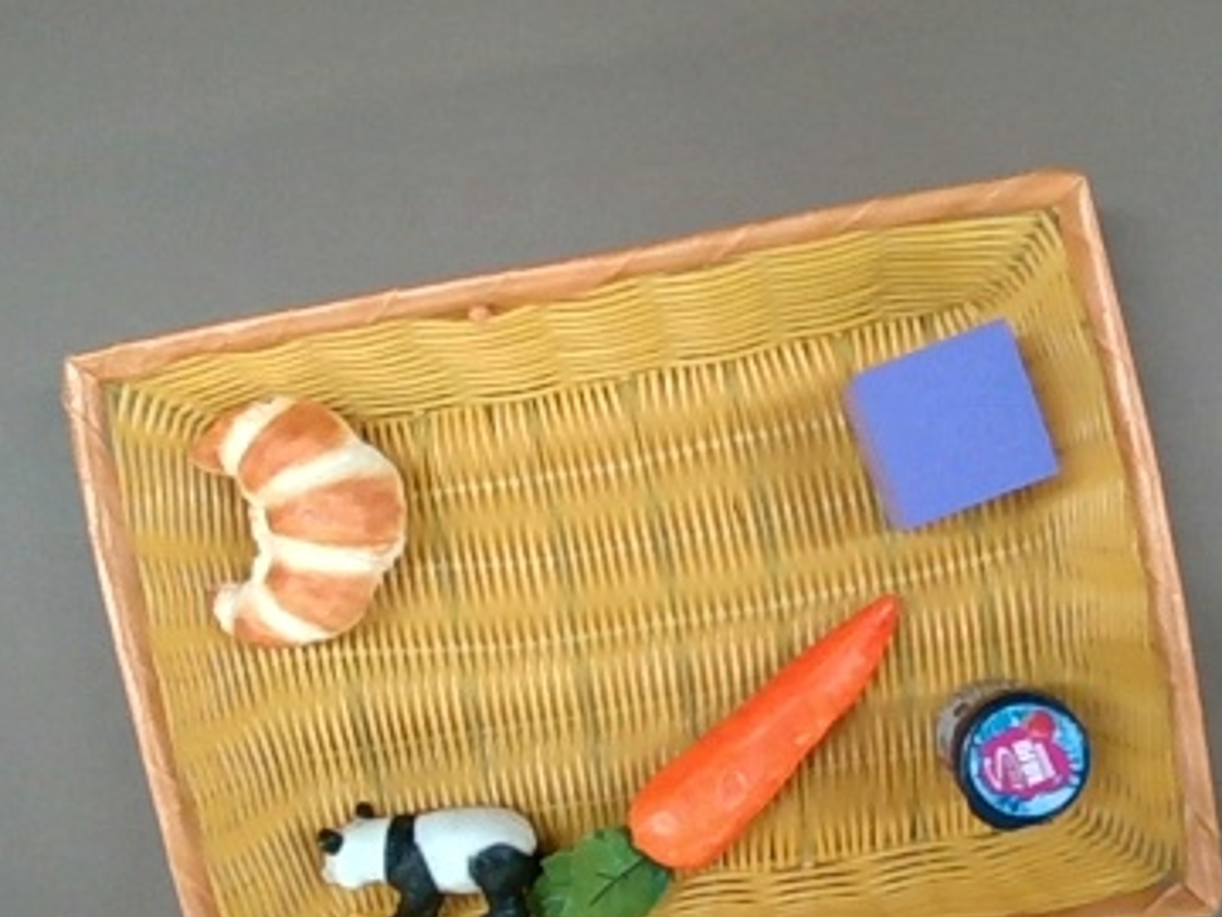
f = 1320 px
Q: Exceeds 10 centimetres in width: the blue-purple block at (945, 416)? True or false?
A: false
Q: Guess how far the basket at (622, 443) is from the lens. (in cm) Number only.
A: 55.1
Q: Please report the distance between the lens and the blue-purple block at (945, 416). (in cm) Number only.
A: 48.6
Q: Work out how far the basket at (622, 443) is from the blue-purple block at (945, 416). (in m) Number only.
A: 0.141
